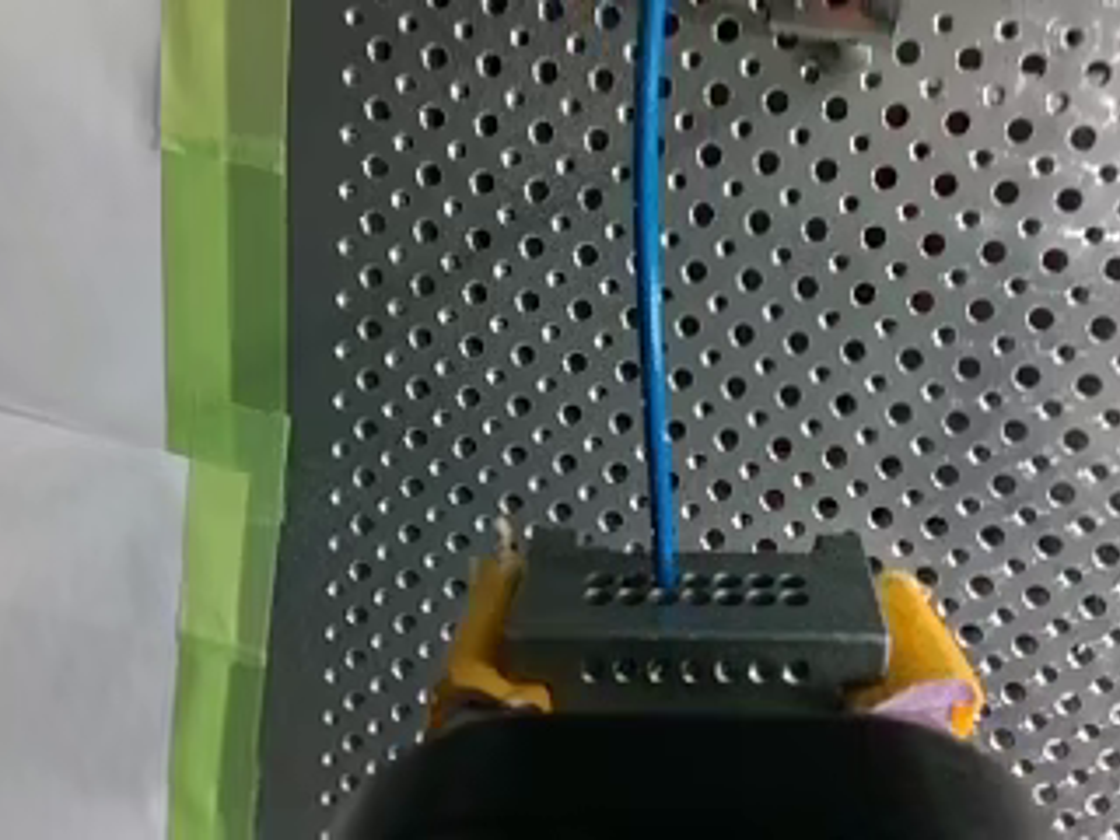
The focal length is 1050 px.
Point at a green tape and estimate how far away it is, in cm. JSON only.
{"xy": [222, 117], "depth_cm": 38.6}
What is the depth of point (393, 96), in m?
0.37
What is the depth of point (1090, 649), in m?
0.39
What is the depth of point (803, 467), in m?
0.39
